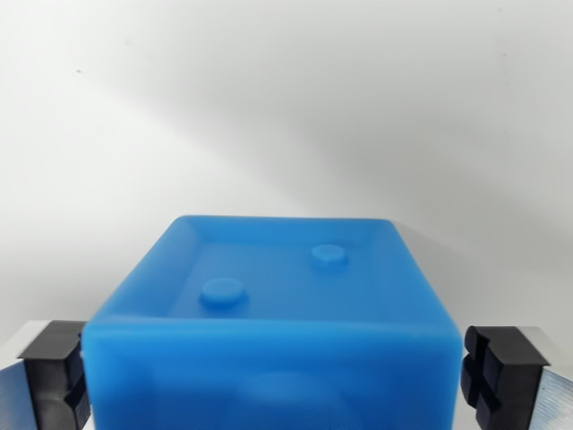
From the viewpoint of this photo, the point at (160,60) is 101mm away.
The segment joining the point at (160,60) and the point at (303,215) has a length of 48mm.
Measured from the camera, the point at (460,169) is 108mm away.
The point at (303,215) sits 111mm from the camera.
Measured point to point, the point at (552,247) and the point at (422,49) are 59mm apart.
